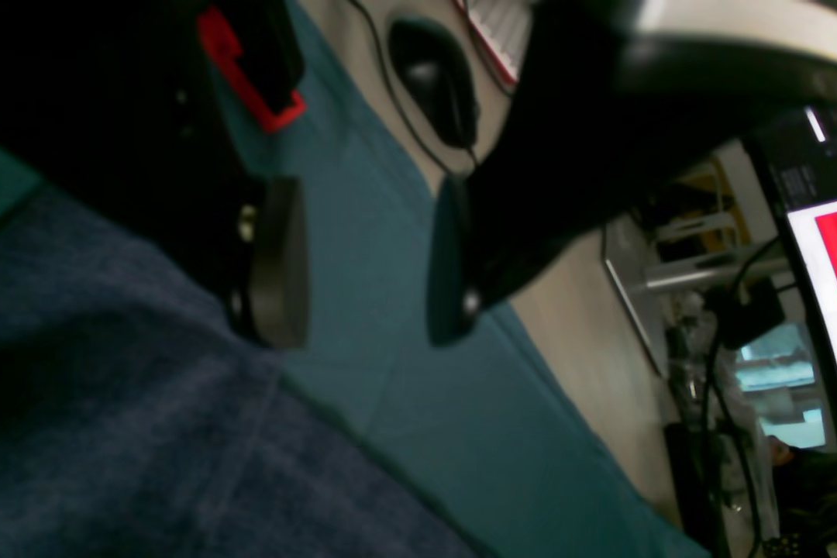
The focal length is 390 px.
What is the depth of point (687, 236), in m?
0.869
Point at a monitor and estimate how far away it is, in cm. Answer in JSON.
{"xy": [826, 256], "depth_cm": 49.2}
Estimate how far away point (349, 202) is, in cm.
22.5
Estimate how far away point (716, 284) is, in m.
0.655
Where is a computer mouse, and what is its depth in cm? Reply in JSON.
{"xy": [435, 77], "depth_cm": 29.2}
